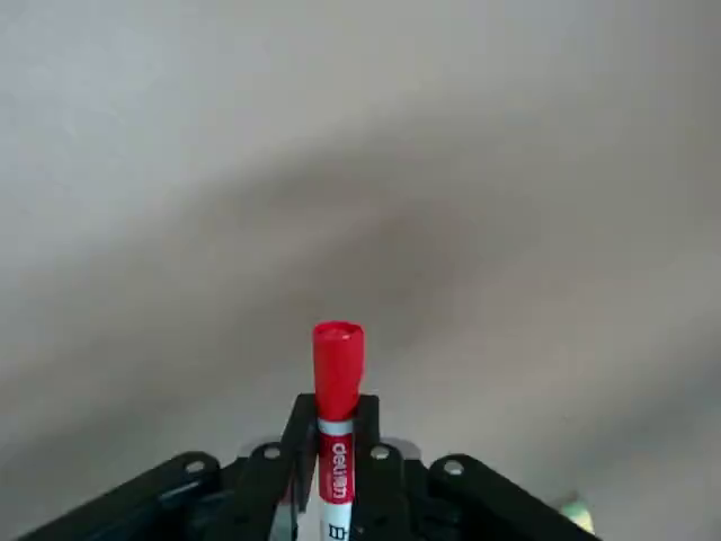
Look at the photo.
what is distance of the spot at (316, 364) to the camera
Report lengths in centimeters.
14.3

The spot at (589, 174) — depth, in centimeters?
32.2

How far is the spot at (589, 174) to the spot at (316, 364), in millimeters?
277

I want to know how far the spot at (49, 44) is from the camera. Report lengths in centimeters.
21.4

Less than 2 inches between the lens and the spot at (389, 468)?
No

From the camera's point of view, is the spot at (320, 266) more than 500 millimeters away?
No

